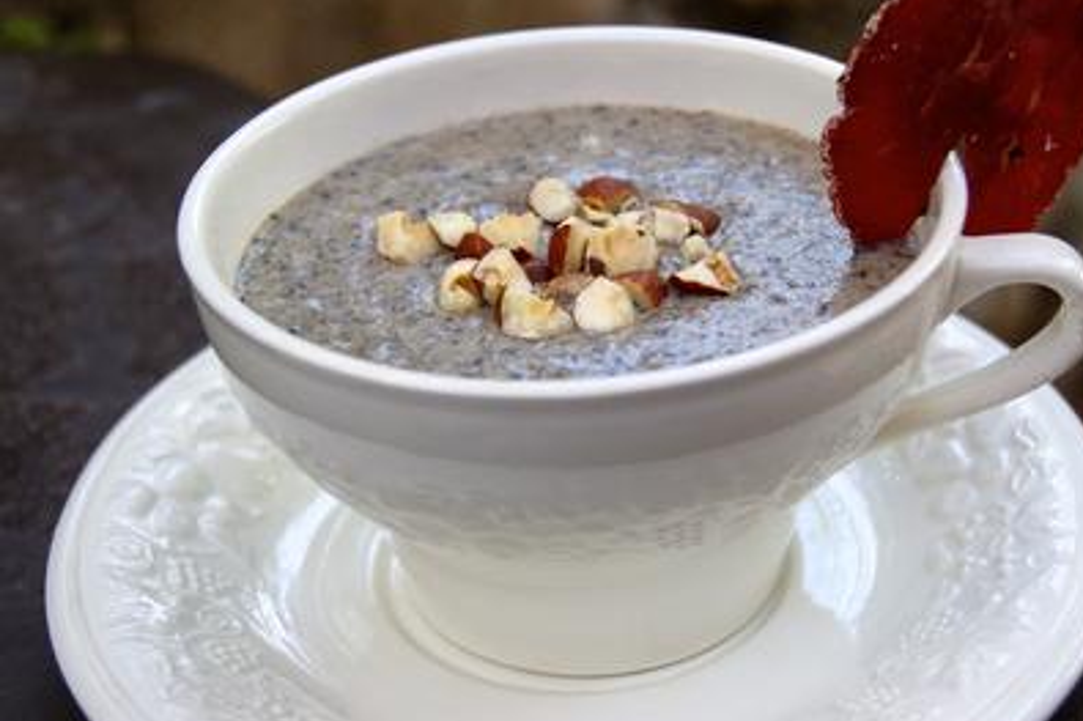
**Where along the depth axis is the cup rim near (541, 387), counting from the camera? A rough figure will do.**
13 inches

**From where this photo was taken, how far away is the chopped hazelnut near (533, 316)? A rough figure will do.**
14 inches

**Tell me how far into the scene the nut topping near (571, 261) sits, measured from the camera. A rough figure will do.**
15 inches

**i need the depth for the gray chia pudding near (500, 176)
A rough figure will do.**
16 inches

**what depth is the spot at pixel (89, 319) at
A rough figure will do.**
19 inches

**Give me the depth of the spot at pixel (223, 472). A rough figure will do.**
16 inches

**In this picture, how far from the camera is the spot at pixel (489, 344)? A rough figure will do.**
14 inches

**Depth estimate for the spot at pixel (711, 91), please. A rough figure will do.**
17 inches

